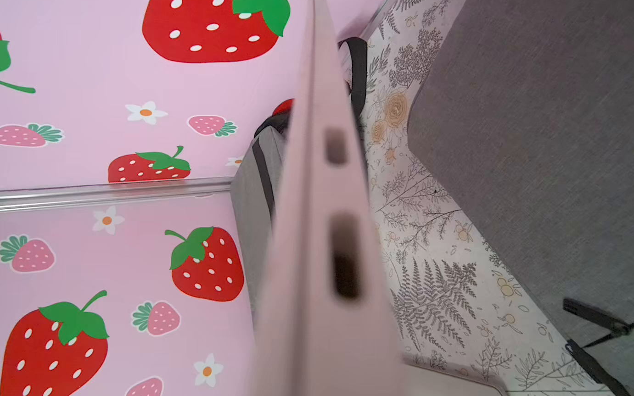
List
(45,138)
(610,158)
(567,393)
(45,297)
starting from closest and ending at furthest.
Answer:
1. (610,158)
2. (567,393)
3. (45,138)
4. (45,297)

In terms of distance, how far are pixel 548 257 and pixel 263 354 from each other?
0.245 m

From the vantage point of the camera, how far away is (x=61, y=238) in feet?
2.130

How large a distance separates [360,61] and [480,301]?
12.58 inches

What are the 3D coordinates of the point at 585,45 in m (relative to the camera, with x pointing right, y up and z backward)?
(0.166, 0.088, -0.194)

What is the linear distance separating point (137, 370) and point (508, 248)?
71.9cm

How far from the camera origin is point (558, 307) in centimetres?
22.5

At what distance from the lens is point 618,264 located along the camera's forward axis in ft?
0.630

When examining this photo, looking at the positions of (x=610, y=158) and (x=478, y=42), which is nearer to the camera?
(x=610, y=158)

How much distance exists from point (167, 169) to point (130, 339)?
351 millimetres

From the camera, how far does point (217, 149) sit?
68.2 centimetres

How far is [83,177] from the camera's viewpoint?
0.644 m

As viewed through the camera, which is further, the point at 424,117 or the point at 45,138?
the point at 45,138

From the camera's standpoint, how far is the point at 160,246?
0.728 metres

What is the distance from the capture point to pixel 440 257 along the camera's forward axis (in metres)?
0.351

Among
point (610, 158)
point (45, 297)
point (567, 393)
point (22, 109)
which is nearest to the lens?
point (610, 158)

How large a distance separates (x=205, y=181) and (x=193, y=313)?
1.005 ft

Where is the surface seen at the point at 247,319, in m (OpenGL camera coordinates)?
(-0.173, -0.281, -0.763)

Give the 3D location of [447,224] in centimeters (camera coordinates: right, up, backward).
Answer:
(14.2, -2.7, -34.0)

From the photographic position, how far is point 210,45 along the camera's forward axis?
421 mm

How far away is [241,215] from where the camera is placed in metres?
0.745

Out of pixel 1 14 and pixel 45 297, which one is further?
pixel 45 297

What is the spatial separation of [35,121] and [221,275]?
46.2 centimetres
